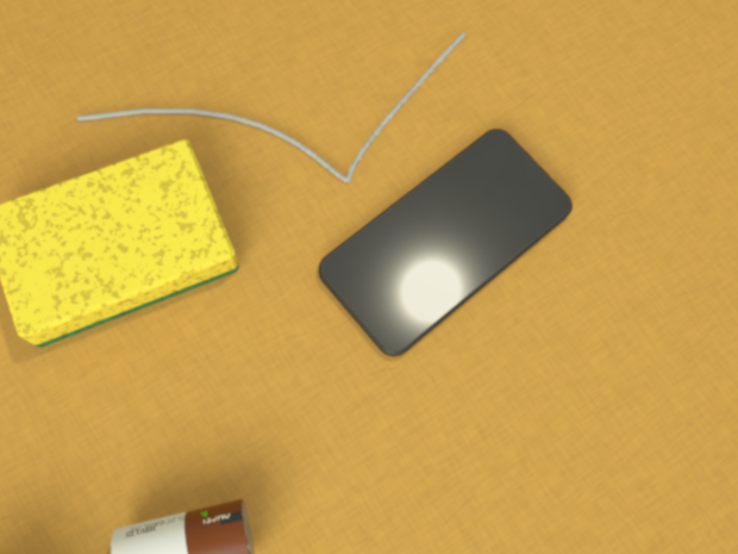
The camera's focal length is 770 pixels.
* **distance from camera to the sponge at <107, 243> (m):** 0.396
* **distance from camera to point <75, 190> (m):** 0.404
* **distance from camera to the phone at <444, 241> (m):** 0.428
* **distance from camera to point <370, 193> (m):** 0.443
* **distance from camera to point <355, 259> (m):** 0.422
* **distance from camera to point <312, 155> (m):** 0.445
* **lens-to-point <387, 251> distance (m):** 0.424
